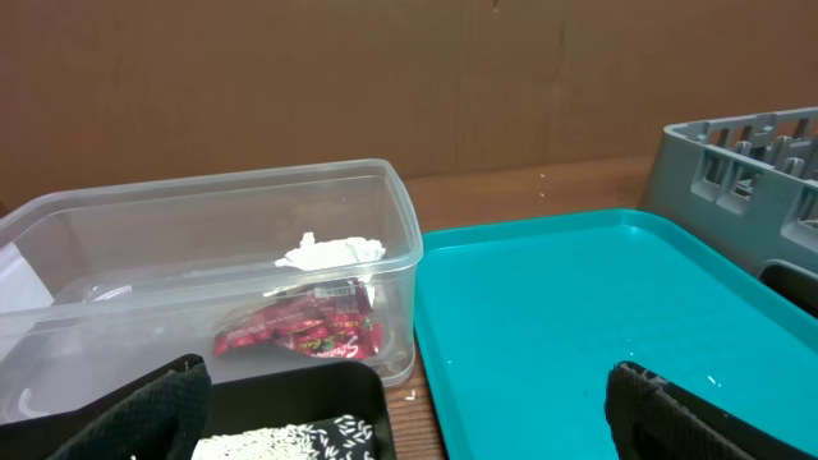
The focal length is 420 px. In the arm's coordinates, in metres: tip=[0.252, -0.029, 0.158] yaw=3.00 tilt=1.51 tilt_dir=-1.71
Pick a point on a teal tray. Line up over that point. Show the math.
Teal tray: pixel (566, 294)
Where the gripper would land: below the image
Error right in the image ≈ 0.139 m
Error up in the image ≈ 0.234 m
Image right, in the arm's axes = (cos(yaw), sin(yaw)) = (cos(3.00), sin(3.00)) = (-0.990, 0.141)
Image up, in the arm's axes = (-sin(yaw), cos(yaw)) = (-0.141, -0.990)
Move = error right · image right + error up · image up = 0.139 · (-0.990, 0.141) + 0.234 · (-0.141, -0.990) = (-0.171, -0.212) m
New position = tip + move = (0.252, -0.029) + (-0.171, -0.212) = (0.081, -0.241) m
Distance to move = √((-0.171)² + (-0.212)²) = 0.272 m
Lined up before the move (within 0.02 m)? 0.272 ≥ 0.02, so no
